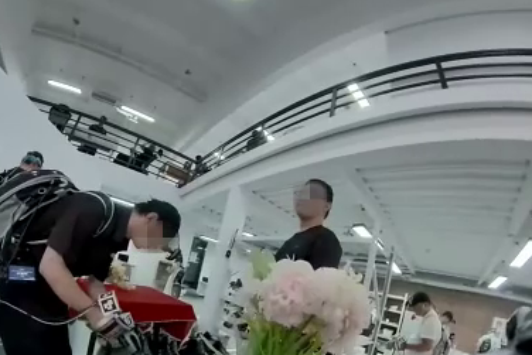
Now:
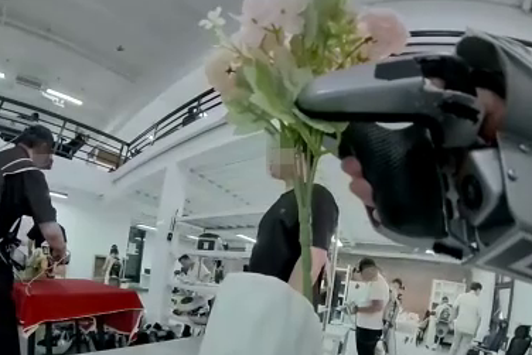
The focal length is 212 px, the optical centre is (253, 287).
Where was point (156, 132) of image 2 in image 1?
[223, 152]
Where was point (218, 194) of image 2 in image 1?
[278, 214]
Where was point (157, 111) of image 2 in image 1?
[225, 131]
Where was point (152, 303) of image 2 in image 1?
[205, 313]
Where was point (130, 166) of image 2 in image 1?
[197, 183]
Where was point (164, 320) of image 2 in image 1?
[215, 330]
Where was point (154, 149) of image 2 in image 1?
[219, 170]
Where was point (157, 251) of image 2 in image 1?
[216, 264]
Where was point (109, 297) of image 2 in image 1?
[167, 307]
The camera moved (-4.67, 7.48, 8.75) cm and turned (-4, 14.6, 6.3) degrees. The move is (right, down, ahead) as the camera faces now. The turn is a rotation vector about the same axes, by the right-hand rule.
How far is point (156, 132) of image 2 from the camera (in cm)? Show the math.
Match in image 1: (223, 152)
Lens distortion: too large to triangulate
Estimated depth ≈ 341.4 cm
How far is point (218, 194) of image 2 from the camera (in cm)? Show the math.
Match in image 1: (278, 214)
Lens distortion: too large to triangulate
Estimated depth ≈ 430.8 cm
